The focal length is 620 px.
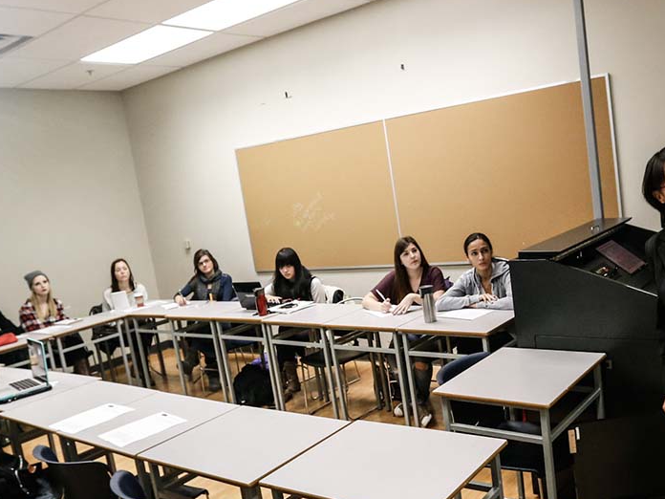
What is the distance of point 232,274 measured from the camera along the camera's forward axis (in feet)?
21.9

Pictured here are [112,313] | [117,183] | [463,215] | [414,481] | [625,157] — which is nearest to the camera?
[414,481]

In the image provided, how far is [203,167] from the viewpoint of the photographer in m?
6.61

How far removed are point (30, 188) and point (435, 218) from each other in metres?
4.21

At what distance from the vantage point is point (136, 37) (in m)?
5.09

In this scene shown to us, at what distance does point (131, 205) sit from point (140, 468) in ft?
17.4

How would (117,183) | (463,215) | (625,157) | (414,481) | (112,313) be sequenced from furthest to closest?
(117,183) > (112,313) > (463,215) > (625,157) > (414,481)

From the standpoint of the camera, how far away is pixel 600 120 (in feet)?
13.5

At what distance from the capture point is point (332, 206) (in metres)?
5.59

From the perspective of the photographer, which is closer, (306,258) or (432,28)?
(432,28)

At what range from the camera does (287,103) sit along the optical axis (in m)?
5.74

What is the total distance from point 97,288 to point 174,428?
15.6ft

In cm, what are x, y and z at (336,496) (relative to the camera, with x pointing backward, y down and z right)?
(-181, 73, 1)

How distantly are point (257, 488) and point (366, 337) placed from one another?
8.61 feet

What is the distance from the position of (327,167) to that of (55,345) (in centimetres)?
296

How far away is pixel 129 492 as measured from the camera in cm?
211

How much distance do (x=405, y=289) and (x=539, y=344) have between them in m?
1.54

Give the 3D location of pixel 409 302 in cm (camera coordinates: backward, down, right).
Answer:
(-404, 35, 51)

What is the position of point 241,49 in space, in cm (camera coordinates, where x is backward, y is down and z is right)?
(-596, -192, -87)

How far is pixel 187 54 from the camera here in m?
5.91

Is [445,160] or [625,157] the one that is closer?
[625,157]

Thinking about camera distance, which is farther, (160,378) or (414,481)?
(160,378)

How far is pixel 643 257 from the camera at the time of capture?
10.2 ft
